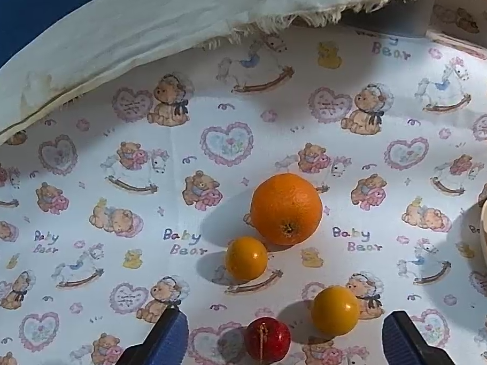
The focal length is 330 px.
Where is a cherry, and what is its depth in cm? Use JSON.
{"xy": [268, 340], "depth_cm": 17.0}
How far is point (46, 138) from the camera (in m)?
0.193
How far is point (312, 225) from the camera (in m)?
0.228
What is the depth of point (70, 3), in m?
0.106
